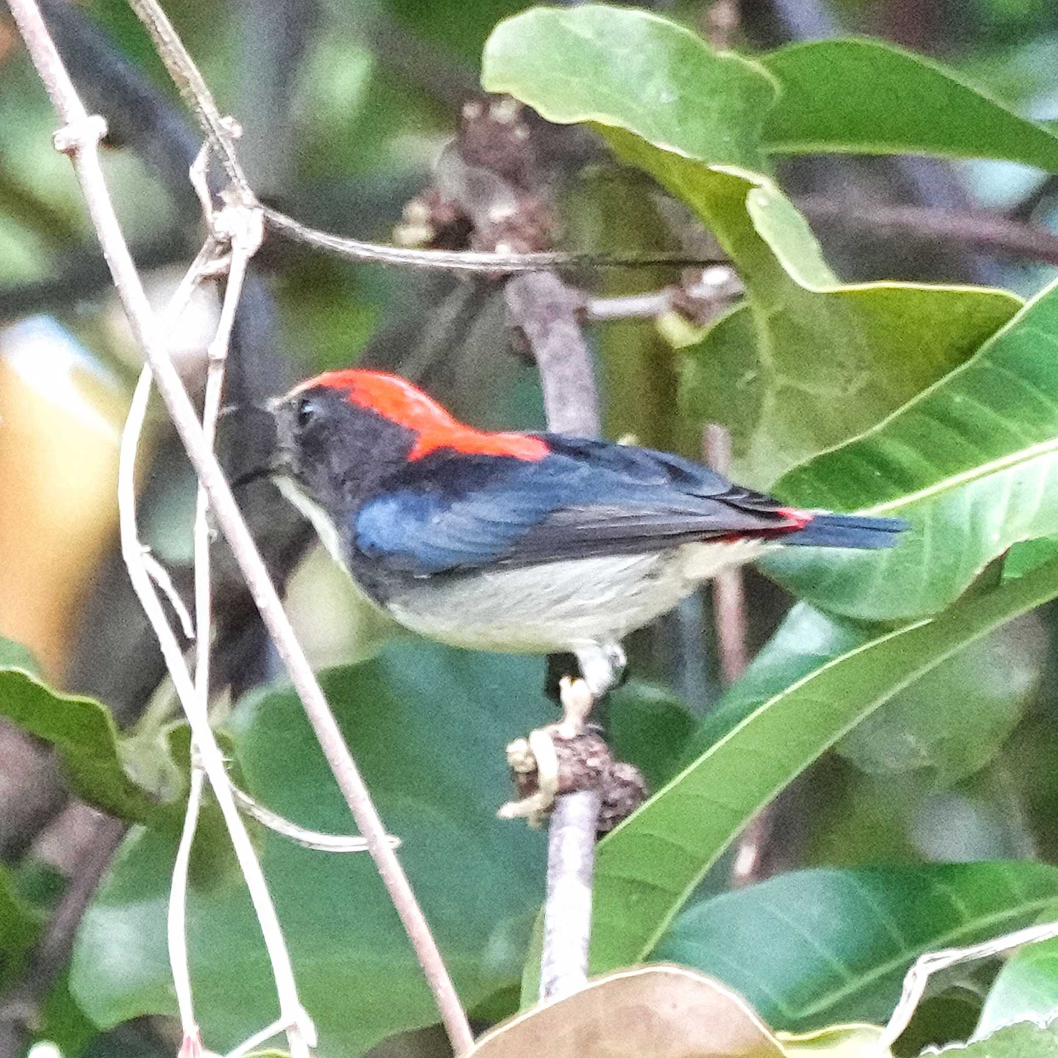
the bird seen at (518, 522) max extent ... 88 millimeters
the bird seen at (518, 522) grip opening ... 30 millimeters
closest between the large green leaf seen at (783, 271) and the bird seen at (518, 522) ... the large green leaf
